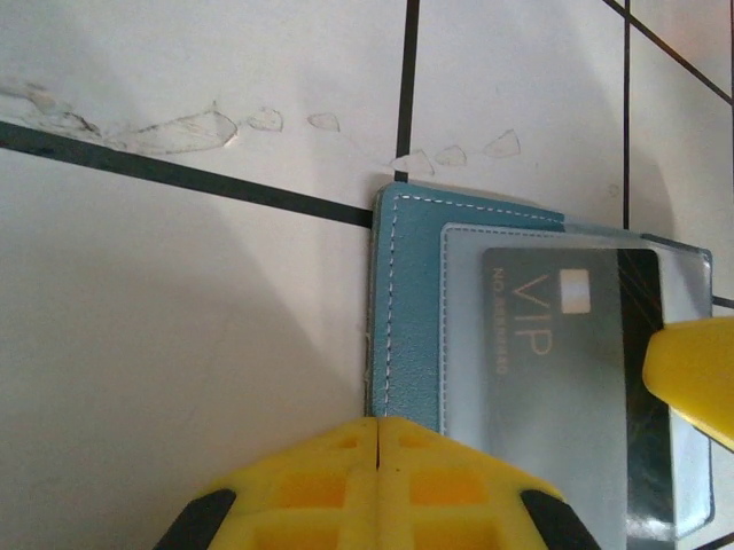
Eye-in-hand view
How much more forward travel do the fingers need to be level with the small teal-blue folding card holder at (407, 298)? About 17mm.
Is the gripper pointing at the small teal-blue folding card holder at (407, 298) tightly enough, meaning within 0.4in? No.
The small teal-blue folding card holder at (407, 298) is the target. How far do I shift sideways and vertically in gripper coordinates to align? 8mm right, 25mm up.
